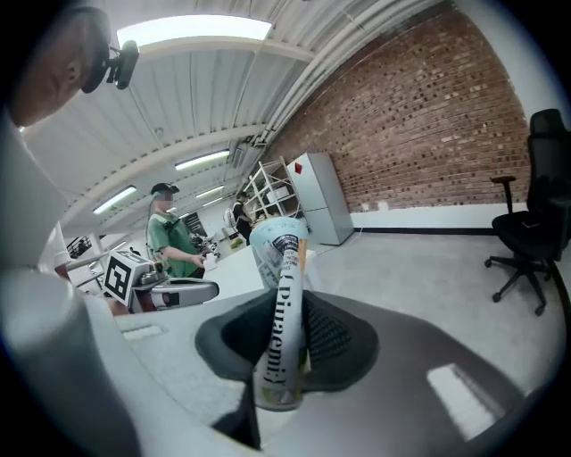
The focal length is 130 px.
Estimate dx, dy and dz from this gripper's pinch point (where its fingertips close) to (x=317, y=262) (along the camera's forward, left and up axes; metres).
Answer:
(1.758, -0.378, -0.466)

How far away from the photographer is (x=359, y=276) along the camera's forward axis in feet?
4.197

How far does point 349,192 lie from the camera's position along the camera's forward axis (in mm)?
2010

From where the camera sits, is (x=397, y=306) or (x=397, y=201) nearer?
(x=397, y=306)

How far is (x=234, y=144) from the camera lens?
9.199 ft

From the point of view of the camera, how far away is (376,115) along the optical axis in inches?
45.72

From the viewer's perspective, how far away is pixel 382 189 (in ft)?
5.157

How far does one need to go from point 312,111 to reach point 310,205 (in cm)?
155.1

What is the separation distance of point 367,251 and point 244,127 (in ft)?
10.201

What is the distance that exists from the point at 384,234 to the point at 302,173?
149.1 centimetres

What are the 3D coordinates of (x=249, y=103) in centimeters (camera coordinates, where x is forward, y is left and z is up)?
(178.5, 70.4, 207.1)

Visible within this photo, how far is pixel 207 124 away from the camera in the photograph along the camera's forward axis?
179.2 centimetres

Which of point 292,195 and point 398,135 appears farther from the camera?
point 292,195

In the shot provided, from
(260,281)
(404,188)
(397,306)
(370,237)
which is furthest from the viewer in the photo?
(370,237)

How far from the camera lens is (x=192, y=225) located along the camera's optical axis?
13.379ft

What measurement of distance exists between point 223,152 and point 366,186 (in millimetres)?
2614

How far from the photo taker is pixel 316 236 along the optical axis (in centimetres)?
228.4

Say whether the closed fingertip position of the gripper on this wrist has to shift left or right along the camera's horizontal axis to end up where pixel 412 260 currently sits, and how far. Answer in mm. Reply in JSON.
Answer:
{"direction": "right", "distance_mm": 1229}

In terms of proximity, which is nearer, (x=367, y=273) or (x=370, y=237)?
(x=367, y=273)

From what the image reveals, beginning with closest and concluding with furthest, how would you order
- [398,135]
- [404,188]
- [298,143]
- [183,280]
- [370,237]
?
[183,280]
[398,135]
[404,188]
[370,237]
[298,143]

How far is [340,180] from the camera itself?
2053 millimetres

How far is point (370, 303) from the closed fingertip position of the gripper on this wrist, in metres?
1.211

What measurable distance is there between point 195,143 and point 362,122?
2677 millimetres

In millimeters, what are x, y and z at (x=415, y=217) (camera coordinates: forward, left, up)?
(1338, -1546, 110)

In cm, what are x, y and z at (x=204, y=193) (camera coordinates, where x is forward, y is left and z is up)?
(413.0, 295.1, 113.1)

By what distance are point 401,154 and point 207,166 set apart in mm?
4125

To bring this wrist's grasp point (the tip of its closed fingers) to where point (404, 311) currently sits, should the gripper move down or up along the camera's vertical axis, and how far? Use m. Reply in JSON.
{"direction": "down", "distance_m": 0.555}
